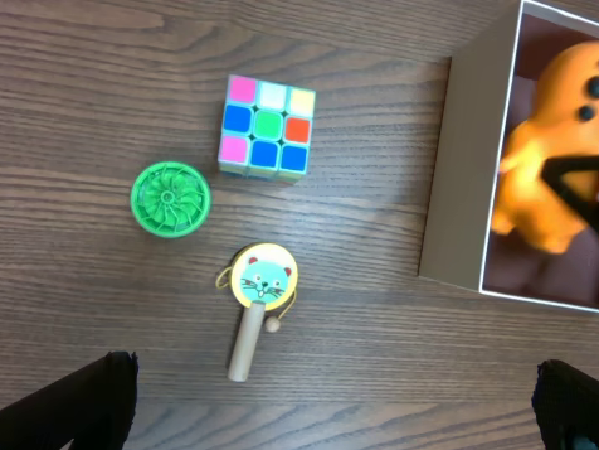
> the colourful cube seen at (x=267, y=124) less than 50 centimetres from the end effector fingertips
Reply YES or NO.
YES
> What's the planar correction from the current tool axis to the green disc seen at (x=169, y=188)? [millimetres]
Left 113 millimetres; down 25 millimetres
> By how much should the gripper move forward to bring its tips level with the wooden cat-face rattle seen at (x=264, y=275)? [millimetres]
About 180 millimetres
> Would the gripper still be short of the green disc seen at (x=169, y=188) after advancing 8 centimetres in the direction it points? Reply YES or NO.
YES
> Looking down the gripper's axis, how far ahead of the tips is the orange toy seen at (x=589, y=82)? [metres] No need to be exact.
About 0.21 metres
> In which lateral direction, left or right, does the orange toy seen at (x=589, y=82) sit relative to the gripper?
Right
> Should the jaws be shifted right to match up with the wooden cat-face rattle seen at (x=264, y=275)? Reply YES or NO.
NO
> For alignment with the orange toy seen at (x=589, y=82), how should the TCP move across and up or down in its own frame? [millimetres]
Right 163 millimetres; up 41 millimetres
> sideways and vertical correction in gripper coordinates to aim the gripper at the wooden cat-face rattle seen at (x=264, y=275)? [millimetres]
Left 52 millimetres; down 89 millimetres
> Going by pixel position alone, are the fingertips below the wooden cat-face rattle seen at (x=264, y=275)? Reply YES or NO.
YES
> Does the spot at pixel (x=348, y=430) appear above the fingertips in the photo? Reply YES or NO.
NO
